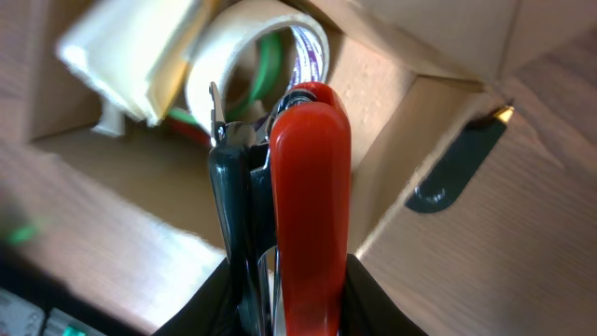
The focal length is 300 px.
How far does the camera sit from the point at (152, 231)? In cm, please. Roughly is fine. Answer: 30 centimetres
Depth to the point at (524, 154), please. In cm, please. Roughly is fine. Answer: 22 centimetres
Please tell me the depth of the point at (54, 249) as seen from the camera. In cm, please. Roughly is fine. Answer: 32 centimetres
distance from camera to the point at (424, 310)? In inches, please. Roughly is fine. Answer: 11 inches
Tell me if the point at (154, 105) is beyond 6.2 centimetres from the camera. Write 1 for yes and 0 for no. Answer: 1
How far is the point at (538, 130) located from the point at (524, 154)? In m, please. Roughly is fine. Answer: 0.02 metres
